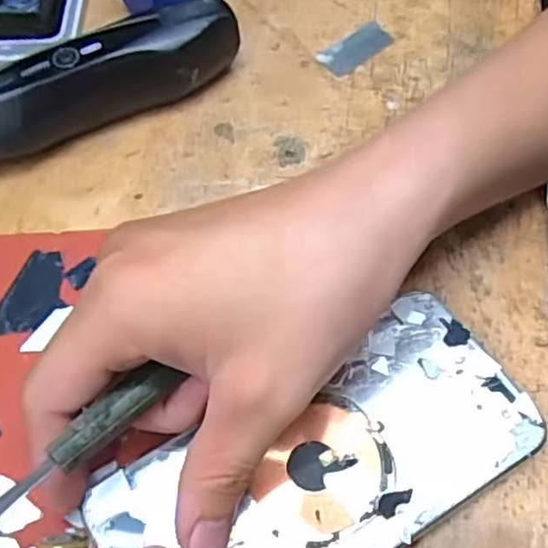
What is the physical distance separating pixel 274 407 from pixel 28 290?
13.8 cm

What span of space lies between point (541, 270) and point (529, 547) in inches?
4.48

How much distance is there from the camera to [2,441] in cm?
25.4

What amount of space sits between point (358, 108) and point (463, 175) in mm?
128

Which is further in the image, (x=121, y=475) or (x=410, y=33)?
(x=410, y=33)

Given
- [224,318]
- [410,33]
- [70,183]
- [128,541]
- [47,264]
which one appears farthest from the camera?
[410,33]

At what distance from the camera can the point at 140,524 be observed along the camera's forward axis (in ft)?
0.750

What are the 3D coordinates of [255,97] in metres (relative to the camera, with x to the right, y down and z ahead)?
(-0.009, -0.084, 0.347)

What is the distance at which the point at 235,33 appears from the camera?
34.0cm

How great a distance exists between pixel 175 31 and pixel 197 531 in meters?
0.223

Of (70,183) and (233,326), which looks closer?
(233,326)

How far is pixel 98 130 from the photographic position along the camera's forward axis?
33.7 centimetres

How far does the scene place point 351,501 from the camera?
229 mm

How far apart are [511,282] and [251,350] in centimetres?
13.8

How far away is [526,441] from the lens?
9.27 inches

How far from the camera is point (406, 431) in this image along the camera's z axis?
9.50 inches

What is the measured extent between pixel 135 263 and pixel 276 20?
219 millimetres

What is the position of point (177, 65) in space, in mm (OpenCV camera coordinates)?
(-44, -93, 325)

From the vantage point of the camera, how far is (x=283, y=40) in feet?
1.198

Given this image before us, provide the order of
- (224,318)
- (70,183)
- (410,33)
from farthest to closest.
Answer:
(410,33) → (70,183) → (224,318)

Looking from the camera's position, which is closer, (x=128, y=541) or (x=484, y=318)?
(x=128, y=541)

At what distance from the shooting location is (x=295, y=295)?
19.8cm

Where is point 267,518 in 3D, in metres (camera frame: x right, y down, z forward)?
(-0.002, 0.084, 0.228)
